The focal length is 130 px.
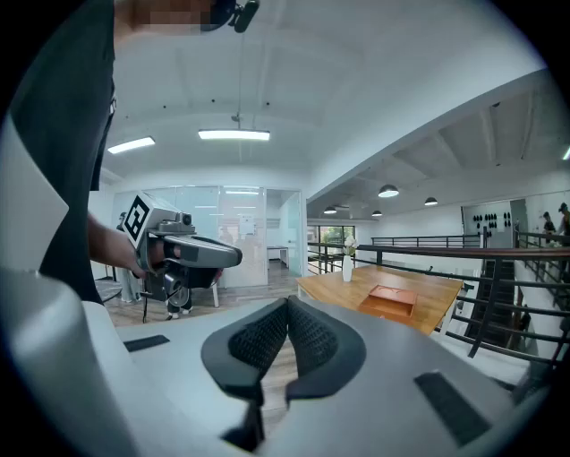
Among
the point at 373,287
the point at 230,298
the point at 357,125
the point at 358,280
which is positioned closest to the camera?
the point at 373,287

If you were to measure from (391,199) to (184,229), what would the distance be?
8.584 metres

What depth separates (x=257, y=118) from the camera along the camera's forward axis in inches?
104.77

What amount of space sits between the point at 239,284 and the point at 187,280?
3377 millimetres

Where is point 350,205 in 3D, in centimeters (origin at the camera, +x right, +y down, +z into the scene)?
(342.0, -120.4, 662.8)

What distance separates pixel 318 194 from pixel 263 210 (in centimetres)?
149.0

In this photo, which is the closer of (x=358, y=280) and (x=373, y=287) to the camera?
(x=373, y=287)

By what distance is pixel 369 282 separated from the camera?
99.3cm

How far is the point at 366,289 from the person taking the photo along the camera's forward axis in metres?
0.871

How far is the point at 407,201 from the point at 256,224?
24.382 ft

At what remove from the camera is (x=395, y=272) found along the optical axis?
1.096 m

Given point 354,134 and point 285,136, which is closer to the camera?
point 354,134

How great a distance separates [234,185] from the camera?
3377 mm

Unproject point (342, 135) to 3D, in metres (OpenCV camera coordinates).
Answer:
(1.112, -1.817, 2.231)

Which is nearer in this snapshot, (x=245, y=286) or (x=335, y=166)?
(x=335, y=166)

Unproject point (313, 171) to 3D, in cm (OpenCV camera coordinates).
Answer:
(78.0, -155.8, 349.9)

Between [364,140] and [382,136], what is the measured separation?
359 millimetres

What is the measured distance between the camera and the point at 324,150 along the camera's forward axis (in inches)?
114.39

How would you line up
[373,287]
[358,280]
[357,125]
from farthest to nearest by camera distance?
1. [357,125]
2. [358,280]
3. [373,287]

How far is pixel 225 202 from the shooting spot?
329.1 cm

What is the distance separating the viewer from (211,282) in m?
0.201

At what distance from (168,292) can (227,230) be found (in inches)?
130.44

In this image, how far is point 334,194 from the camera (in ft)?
21.044
